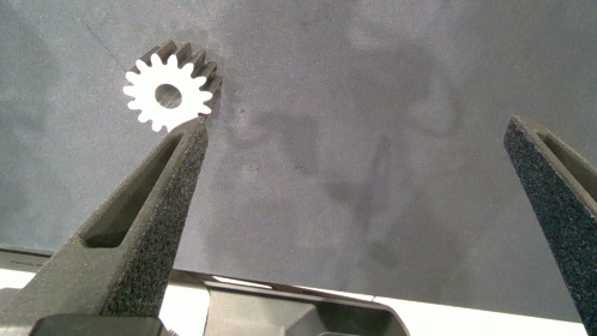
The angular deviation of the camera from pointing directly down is 32°.
